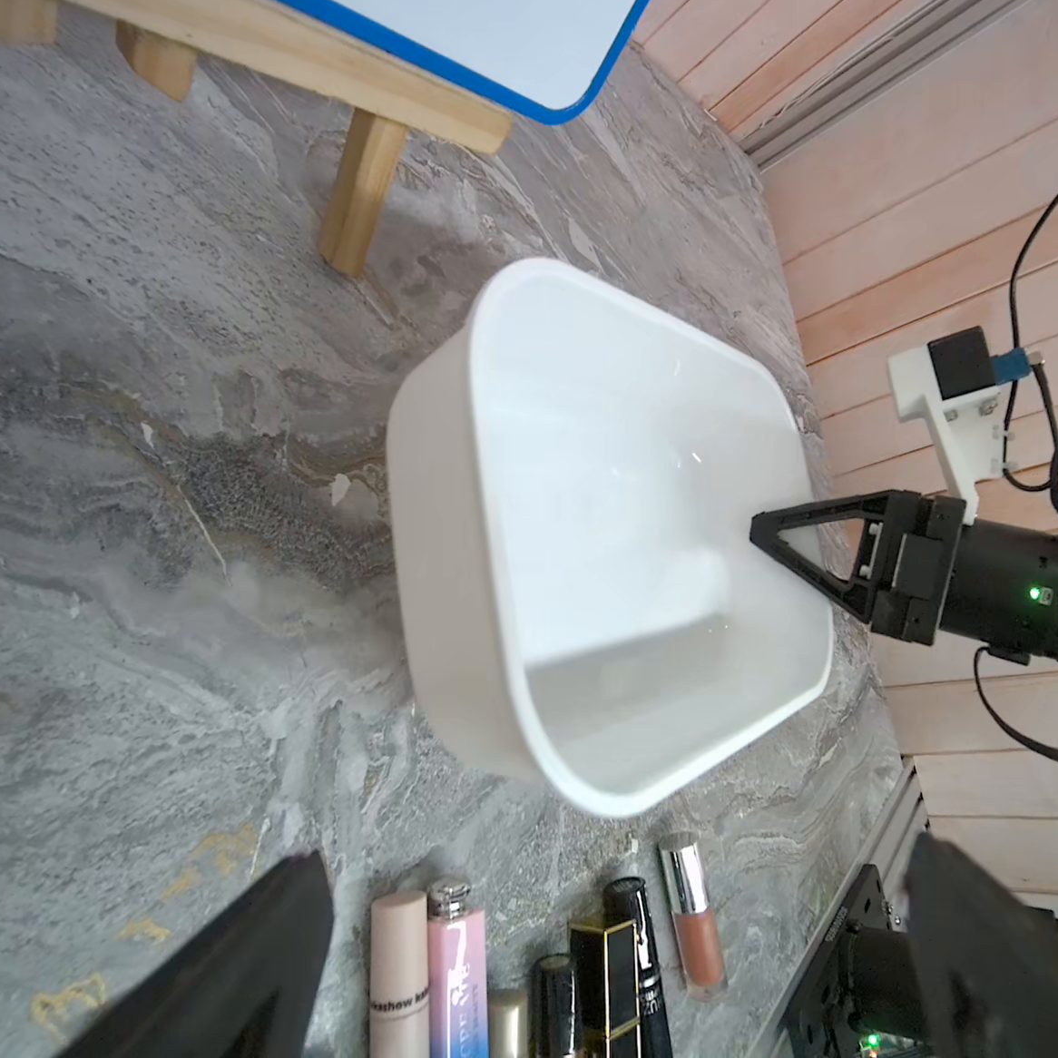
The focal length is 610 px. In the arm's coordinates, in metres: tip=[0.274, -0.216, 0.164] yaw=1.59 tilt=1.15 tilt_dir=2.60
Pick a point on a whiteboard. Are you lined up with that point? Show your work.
Whiteboard: at (519, 34)
Spot straight below the gripper: (236, 844)
Gap right in the picture ≈ -0.009 m (measured parallel to the ground, though from here the point appears right of the landing spot)
Gap up in the picture ≈ 0.231 m
Picture right, in the arm's axes = (cos(yaw), sin(yaw)) = (cos(1.59), sin(1.59)) = (-0.019, 1.000)
Picture up, in the arm's axes = (-sin(yaw), cos(yaw)) = (-1.000, -0.019)
Move = gap right × picture right + gap up × picture up = -0.009 × (-0.019, 1.000) + 0.231 × (-1.000, -0.019) = (-0.231, -0.013) m
Goal = tip + move = (0.274, -0.216) + (-0.231, -0.013) = (0.043, -0.229) m
Length of the move = √((-0.231)² + (-0.013)²) = 0.231 m
Lined up (within 0.02 m)? 0.231 ≥ 0.02, so no
